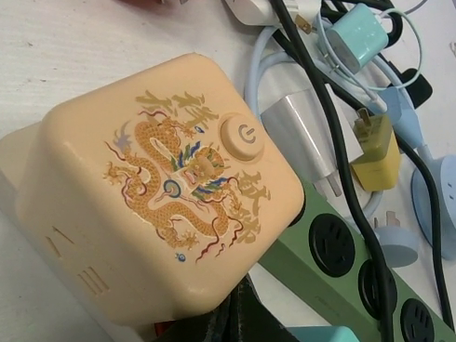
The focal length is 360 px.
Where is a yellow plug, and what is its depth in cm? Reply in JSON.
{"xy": [376, 167], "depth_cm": 27.8}
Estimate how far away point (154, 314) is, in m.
0.09
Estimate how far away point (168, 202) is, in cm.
8.4
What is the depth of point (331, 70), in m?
0.31
